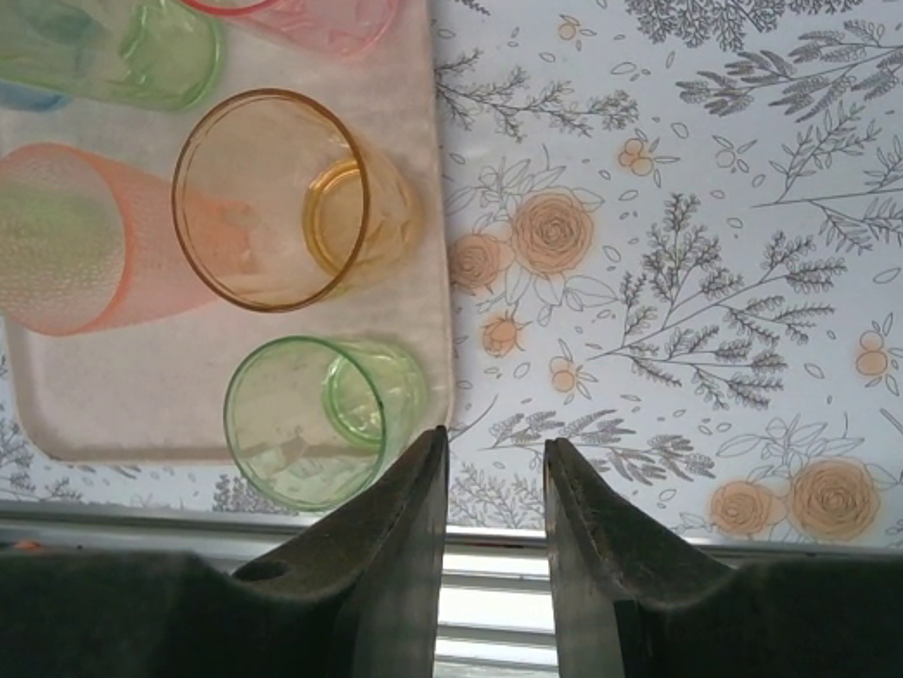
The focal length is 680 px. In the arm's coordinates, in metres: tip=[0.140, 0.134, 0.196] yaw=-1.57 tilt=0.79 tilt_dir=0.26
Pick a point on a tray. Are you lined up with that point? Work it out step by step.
Tray: at (120, 419)
Going straight down, the gripper lands at: (597, 362)
Offset right in the image ≈ -0.272 m
Offset up in the image ≈ -0.041 m
Image right, in the arm's axes = (cos(yaw), sin(yaw)) = (cos(-1.57), sin(-1.57)) = (0.001, -1.000)
Image up, in the arm's axes = (-sin(yaw), cos(yaw)) = (1.000, 0.001)
Move = offset right · image right + offset up · image up = -0.272 · (0.001, -1.000) + (-0.041) · (1.000, 0.001) = (-0.041, 0.272) m
Goal = tip + move = (0.140, 0.134) + (-0.041, 0.272) = (0.099, 0.406) m
Distance to move = √((-0.041)² + 0.272²) = 0.275 m
Lined up (within 0.02 m)? 0.275 ≥ 0.02, so no
